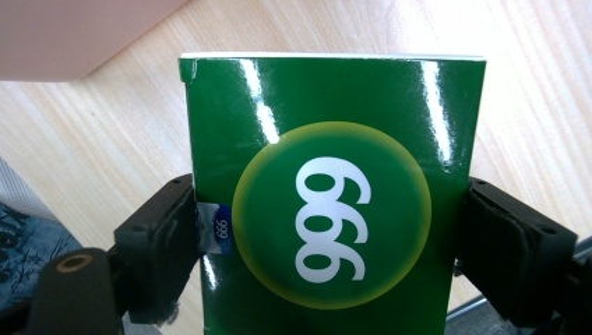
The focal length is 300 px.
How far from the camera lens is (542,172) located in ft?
0.678

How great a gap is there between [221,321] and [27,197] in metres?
0.282

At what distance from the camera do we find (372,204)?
80 millimetres

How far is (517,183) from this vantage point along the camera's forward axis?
0.683 feet

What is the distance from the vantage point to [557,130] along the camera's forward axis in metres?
0.200

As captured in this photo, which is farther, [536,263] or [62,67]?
[62,67]

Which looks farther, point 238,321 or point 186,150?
point 186,150

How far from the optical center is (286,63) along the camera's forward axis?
0.072 meters

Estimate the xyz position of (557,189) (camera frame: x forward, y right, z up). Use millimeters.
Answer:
(211, 184, -15)

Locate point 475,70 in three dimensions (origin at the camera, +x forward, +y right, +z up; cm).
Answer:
(7.2, 4.3, 2.3)

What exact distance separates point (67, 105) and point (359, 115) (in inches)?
7.49

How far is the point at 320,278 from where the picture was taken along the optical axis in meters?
0.084

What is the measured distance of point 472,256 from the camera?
0.080 meters

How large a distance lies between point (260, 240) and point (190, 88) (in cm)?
4.4

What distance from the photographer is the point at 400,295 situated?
8.5 cm

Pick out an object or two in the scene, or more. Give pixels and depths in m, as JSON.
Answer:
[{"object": "glossy green box", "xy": [328, 105], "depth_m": 0.075}]

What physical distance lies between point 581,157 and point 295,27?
21.1 cm

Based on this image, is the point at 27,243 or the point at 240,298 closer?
the point at 240,298
